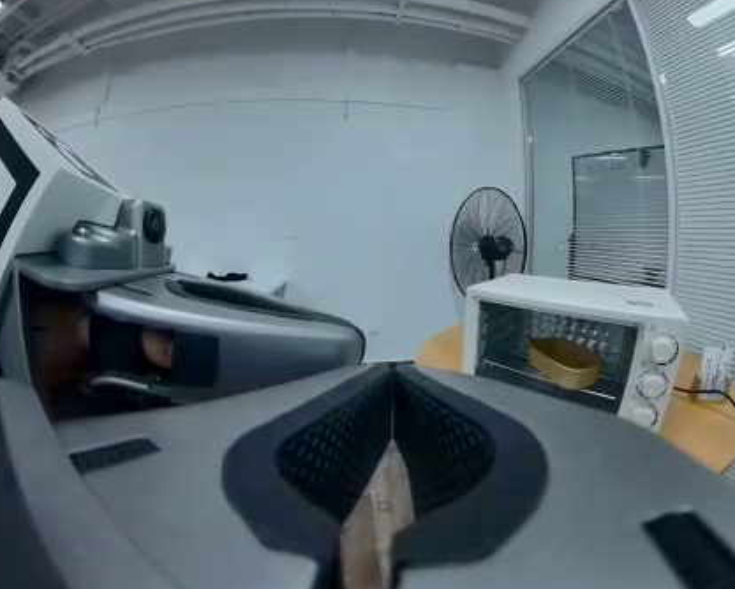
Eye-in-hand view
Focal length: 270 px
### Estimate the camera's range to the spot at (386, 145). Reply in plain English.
The spot at (386, 145) appears at a camera distance of 180 centimetres.

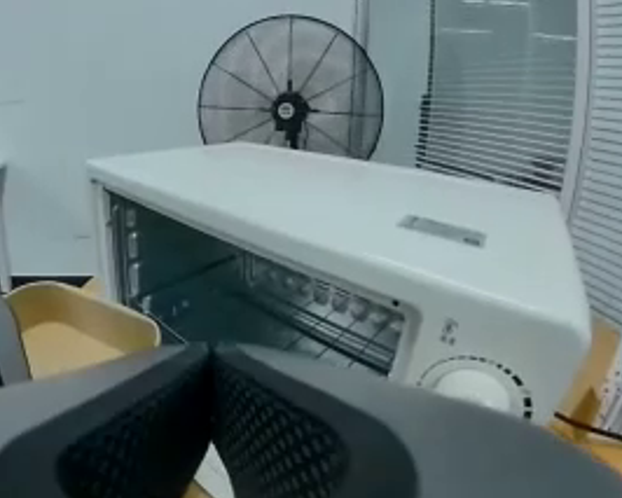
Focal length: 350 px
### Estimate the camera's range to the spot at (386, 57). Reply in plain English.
The spot at (386, 57) appears at a camera distance of 149 centimetres.

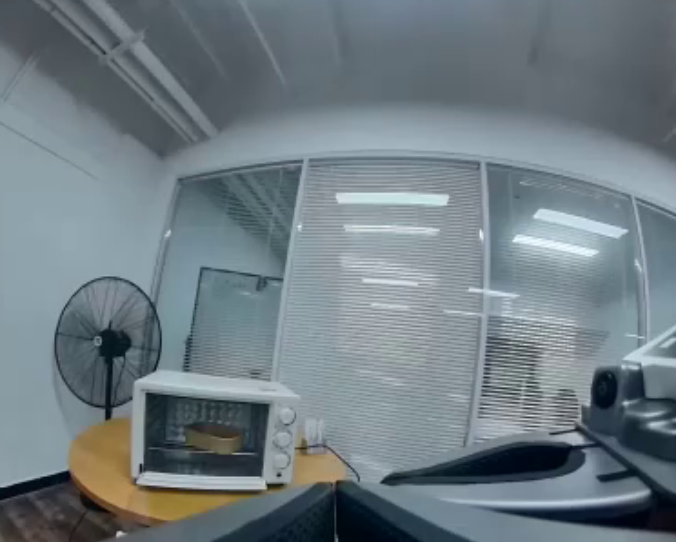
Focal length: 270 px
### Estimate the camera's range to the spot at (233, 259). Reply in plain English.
The spot at (233, 259) appears at a camera distance of 179 centimetres.

